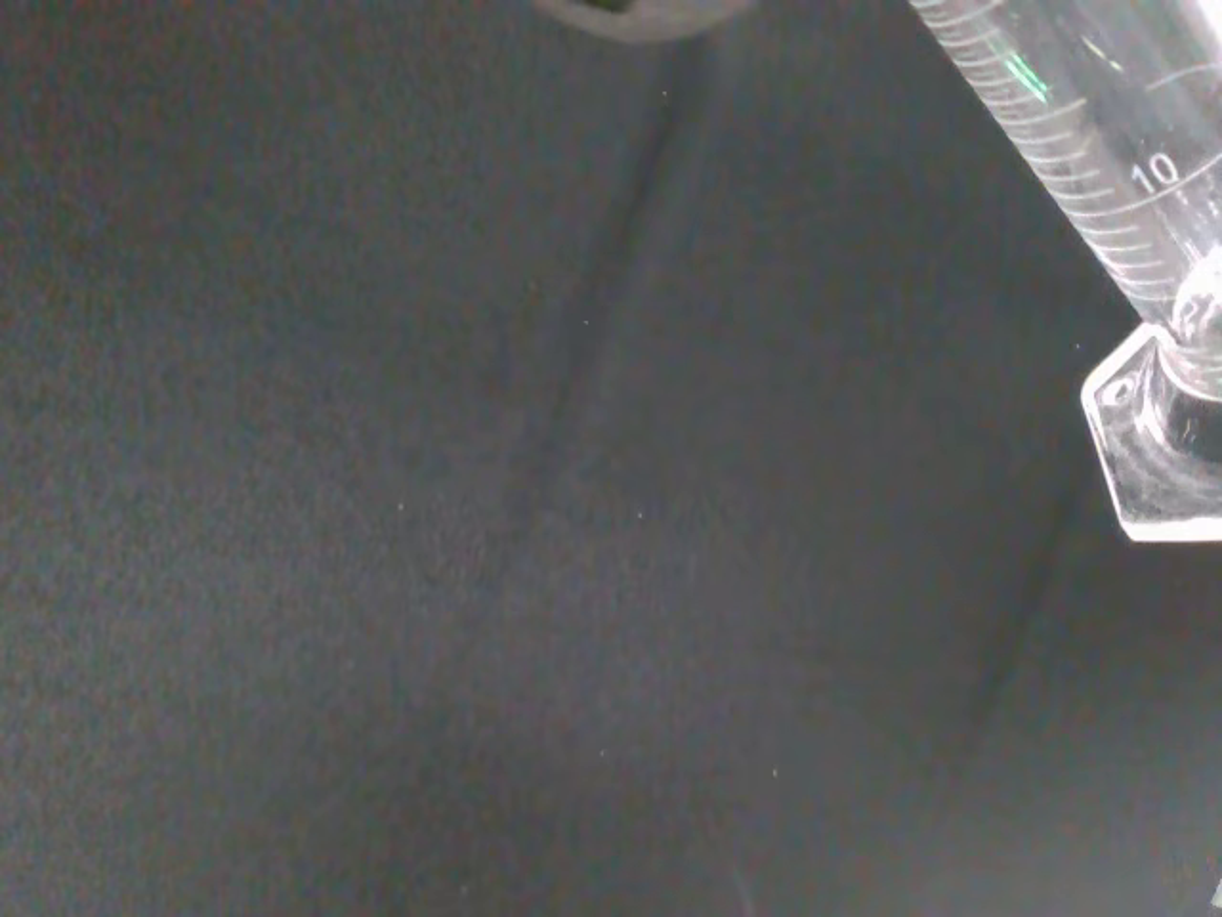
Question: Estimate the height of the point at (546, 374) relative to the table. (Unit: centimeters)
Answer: Measured up from the table, the point at (546, 374) is at 0.0 cm.

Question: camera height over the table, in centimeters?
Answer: The lens's height over the table is 27.2 cm.

